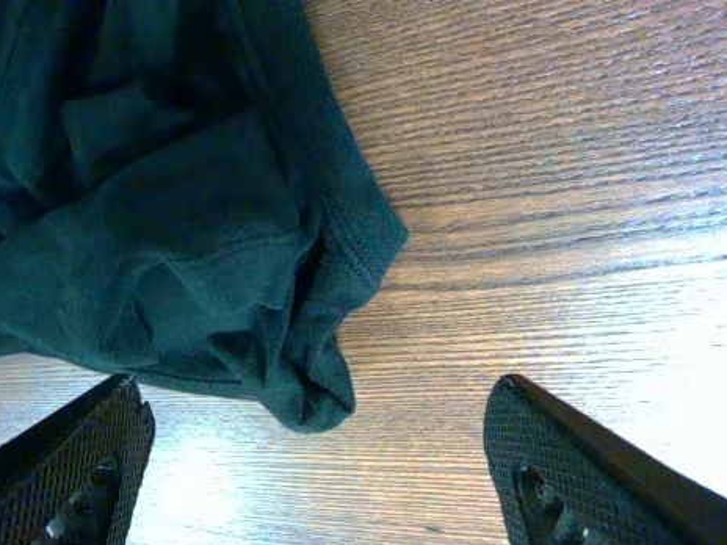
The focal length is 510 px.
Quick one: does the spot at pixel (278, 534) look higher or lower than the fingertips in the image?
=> Lower
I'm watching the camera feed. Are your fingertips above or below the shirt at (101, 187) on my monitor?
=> Below
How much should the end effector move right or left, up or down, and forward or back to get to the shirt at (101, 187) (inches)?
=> Left by 3.1 inches, up by 1.0 inches and forward by 4.4 inches
